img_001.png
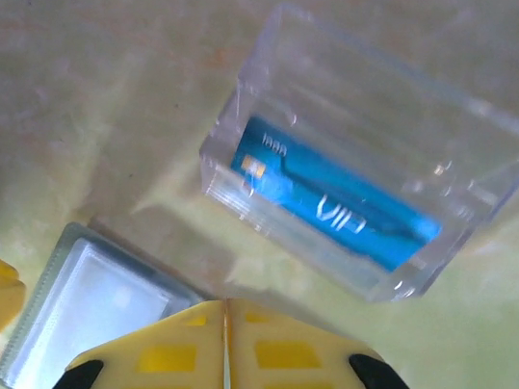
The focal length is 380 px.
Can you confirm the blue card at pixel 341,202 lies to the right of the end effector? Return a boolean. True
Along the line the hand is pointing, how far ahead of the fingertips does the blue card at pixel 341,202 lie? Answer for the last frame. 2.6 inches
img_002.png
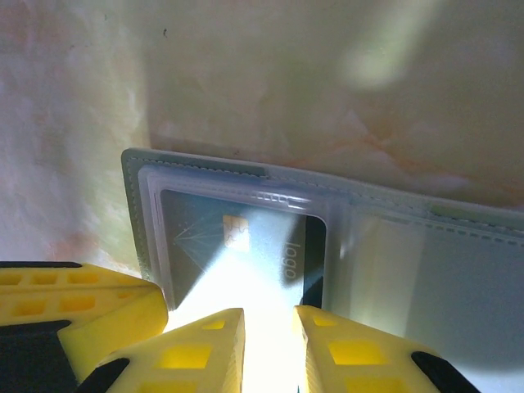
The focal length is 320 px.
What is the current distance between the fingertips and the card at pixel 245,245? 0.9 inches
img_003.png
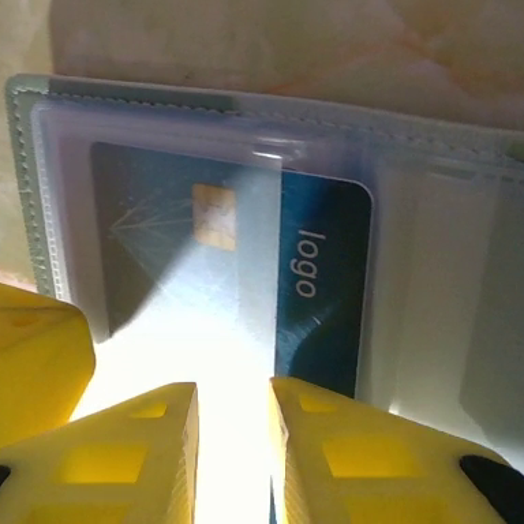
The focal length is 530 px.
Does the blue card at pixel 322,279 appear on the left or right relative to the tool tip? Right
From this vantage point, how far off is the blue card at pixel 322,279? 3.3 inches
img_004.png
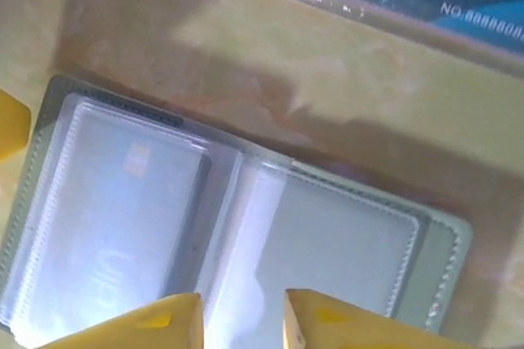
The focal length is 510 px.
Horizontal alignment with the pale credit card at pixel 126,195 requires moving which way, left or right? Left
